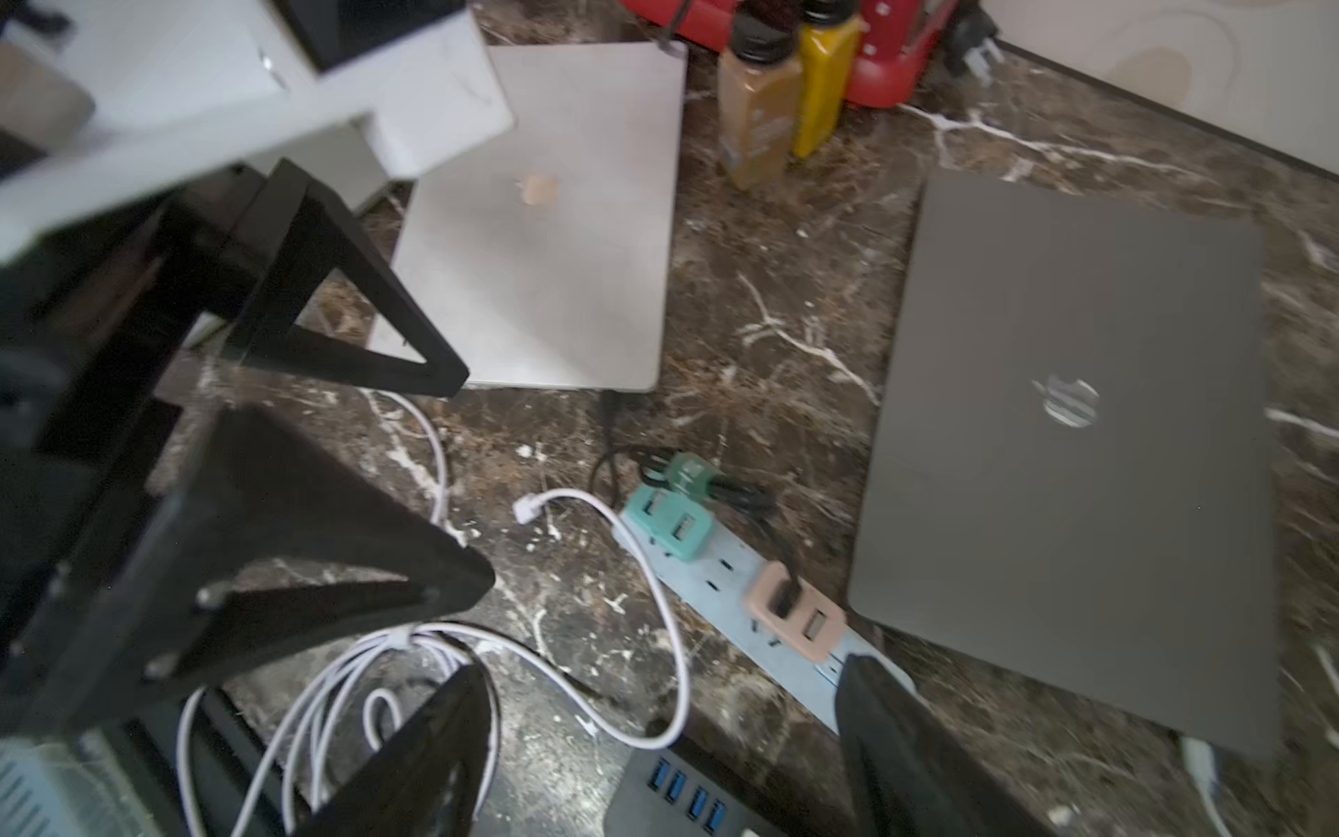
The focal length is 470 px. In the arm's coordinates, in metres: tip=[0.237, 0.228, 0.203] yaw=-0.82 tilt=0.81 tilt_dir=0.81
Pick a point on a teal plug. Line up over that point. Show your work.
Teal plug: at (671, 522)
Where the gripper would land: (692, 627)
Offset right in the picture ≈ -0.008 m
Offset up in the picture ≈ 0.047 m
Picture right, in the arm's axes = (cos(yaw), sin(yaw)) = (cos(-0.82), sin(-0.82)) = (0.682, -0.731)
Picture up, in the arm's axes = (-sin(yaw), cos(yaw)) = (0.731, 0.682)
Move = offset right × picture right + offset up × picture up = -0.008 × (0.682, -0.731) + 0.047 × (0.731, 0.682) = (0.029, 0.038) m
New position = tip + move = (0.237, 0.228) + (0.029, 0.038) = (0.266, 0.266) m
Length of the move = √(0.029² + 0.038²) = 0.048 m
Lined up already (within 0.02 m)? 0.048 ≥ 0.02, so no
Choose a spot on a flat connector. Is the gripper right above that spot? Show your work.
Flat connector: at (525, 511)
Where the gripper would land: (692, 627)
Offset right in the picture ≈ -0.104 m
Offset up in the picture ≈ 0.063 m
Picture right, in the arm's axes = (cos(yaw), sin(yaw)) = (cos(-0.82), sin(-0.82)) = (0.682, -0.731)
Picture up, in the arm's axes = (-sin(yaw), cos(yaw)) = (0.731, 0.682)
Move = offset right × picture right + offset up × picture up = -0.104 × (0.682, -0.731) + 0.063 × (0.731, 0.682) = (-0.025, 0.119) m
New position = tip + move = (0.237, 0.228) + (-0.025, 0.119) = (0.212, 0.347) m
Length of the move = √((-0.025)² + 0.119²) = 0.122 m
Lined up (within 0.02 m)? 0.122 ≥ 0.02, so no
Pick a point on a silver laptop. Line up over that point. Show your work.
Silver laptop: at (551, 231)
Where the gripper would land: (692, 627)
Offset right in the picture ≈ -0.102 m
Offset up in the picture ≈ 0.258 m
Picture right, in the arm's axes = (cos(yaw), sin(yaw)) = (cos(-0.82), sin(-0.82)) = (0.682, -0.731)
Picture up, in the arm's axes = (-sin(yaw), cos(yaw)) = (0.731, 0.682)
Move = offset right × picture right + offset up × picture up = -0.102 × (0.682, -0.731) + 0.258 × (0.731, 0.682) = (0.119, 0.251) m
New position = tip + move = (0.237, 0.228) + (0.119, 0.251) = (0.356, 0.479) m
Length of the move = √(0.119² + 0.251²) = 0.278 m
Lined up already (within 0.02 m)? 0.278 ≥ 0.02, so no
